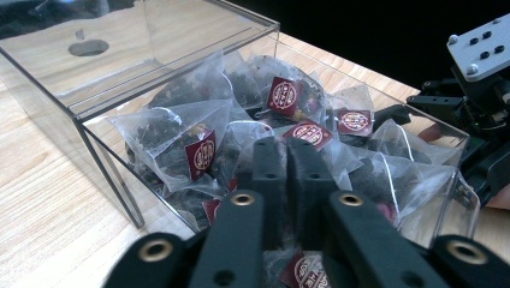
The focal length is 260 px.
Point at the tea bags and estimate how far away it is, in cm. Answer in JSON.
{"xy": [199, 149], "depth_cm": 12.0}
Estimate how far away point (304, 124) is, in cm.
14.1
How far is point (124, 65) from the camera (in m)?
0.316
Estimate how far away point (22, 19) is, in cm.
21.7
